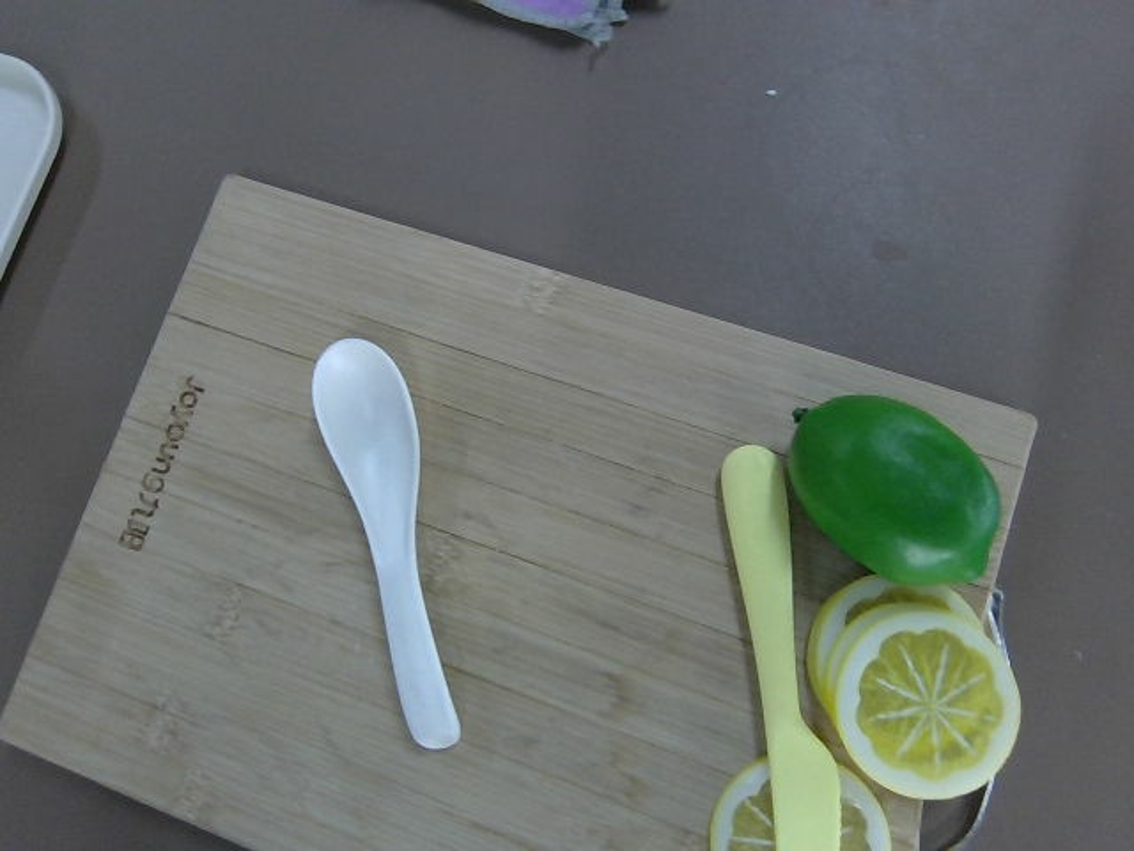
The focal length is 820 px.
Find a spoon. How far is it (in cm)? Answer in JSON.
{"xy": [364, 408], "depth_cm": 30.0}
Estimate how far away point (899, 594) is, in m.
0.28
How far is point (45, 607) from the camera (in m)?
0.33
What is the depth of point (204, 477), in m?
0.32
